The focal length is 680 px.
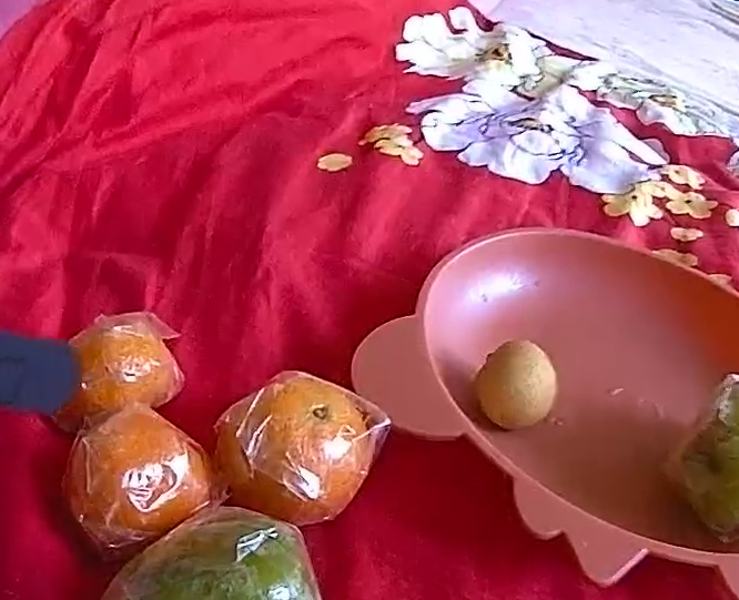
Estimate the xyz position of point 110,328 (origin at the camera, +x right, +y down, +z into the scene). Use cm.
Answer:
(-7.6, 0.7, 19.1)

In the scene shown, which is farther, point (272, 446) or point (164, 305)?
point (164, 305)

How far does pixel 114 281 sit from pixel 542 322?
0.163 metres

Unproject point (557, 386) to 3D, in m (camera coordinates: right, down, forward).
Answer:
(0.058, 0.024, 0.204)

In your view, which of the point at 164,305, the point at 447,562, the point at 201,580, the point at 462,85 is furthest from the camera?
the point at 462,85

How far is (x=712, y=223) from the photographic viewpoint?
303 mm

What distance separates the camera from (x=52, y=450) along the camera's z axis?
0.585 feet

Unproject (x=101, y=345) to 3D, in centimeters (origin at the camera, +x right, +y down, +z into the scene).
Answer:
(-7.8, 1.2, 18.7)

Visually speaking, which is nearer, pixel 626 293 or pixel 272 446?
pixel 272 446

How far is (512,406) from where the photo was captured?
199mm

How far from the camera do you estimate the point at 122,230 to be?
0.958ft

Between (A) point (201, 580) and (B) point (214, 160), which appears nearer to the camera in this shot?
(A) point (201, 580)

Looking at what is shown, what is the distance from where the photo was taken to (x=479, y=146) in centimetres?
35.3

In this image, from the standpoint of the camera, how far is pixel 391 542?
17.0 cm

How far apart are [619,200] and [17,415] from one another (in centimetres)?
27.6

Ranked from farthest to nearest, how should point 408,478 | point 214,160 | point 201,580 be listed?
point 214,160 → point 408,478 → point 201,580

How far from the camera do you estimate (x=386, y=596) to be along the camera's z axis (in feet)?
0.518

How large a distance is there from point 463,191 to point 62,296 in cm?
18.1

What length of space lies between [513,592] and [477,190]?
0.198 metres

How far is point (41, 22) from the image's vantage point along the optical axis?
1.093 feet

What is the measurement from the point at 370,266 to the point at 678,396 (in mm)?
124

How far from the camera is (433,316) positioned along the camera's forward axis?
21.9 centimetres

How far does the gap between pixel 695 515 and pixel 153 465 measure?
0.506 feet
